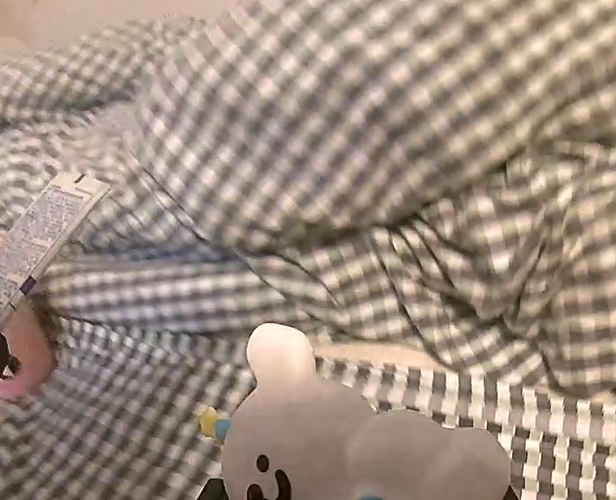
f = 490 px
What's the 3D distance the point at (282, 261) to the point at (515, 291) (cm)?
About 17.4 cm, straight-line.
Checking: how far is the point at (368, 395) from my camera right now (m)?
Roughly 0.325 m from the viewpoint.
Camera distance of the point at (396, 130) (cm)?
28.9 cm from the camera.
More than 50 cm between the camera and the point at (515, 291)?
no
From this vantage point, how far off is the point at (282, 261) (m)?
0.377 m from the camera.
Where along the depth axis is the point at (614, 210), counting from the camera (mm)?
Somewhere near 244 mm.
